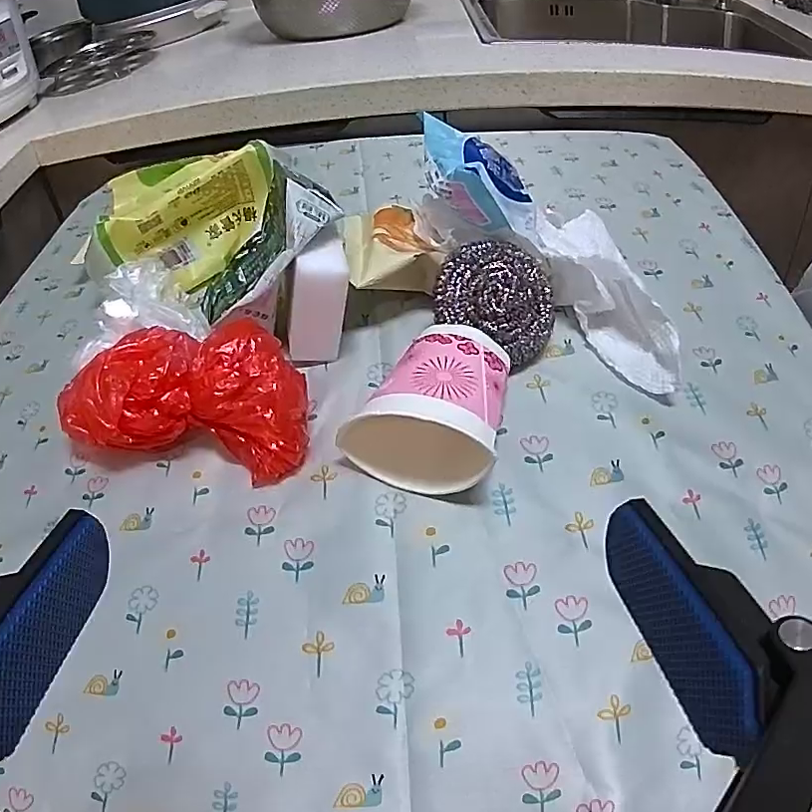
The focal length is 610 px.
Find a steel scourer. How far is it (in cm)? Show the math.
Pixel: (493, 286)
Edge pixels: (443, 262), (551, 329)
Apparent size = sqrt((551 - 443)**2 + (329 - 262)**2) = 127 px
Physical size ~ 7.7 cm
Depth = focal length * physical size / apparent size = 610 * 7.7 / 127 = 37.0 cm
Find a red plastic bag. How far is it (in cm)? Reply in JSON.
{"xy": [189, 394], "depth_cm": 32.8}
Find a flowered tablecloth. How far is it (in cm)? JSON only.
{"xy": [351, 679], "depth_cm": 23.6}
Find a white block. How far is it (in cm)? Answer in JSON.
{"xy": [318, 300], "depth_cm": 36.4}
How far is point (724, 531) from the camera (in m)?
0.254
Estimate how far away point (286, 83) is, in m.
0.636
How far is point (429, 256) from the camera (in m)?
0.381
